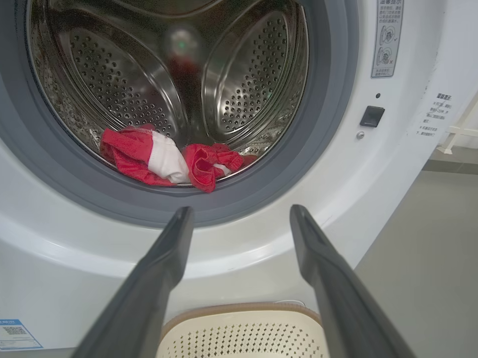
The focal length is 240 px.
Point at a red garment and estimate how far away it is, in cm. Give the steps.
Location: (204, 157)
Edges: (195, 144), (222, 176)
Span in the image = sqrt((222 - 195)^2 + (176 - 144)^2) = 42 px
True span ≈ 6.0 cm
Depth = focal length * true span / span in the image = 240 * 6.0 / 42 = 34.3 cm
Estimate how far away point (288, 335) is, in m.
0.465
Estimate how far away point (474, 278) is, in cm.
77.7
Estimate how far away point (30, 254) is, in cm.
27.8
